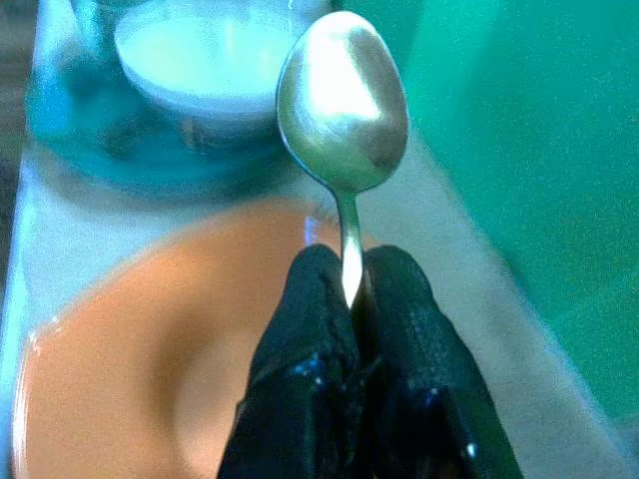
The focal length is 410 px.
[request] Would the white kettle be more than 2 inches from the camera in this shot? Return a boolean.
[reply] The camera can't see the white kettle from here.
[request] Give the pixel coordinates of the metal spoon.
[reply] (341, 94)
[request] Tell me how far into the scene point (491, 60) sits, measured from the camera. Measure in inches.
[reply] Approximately 9.9 inches.
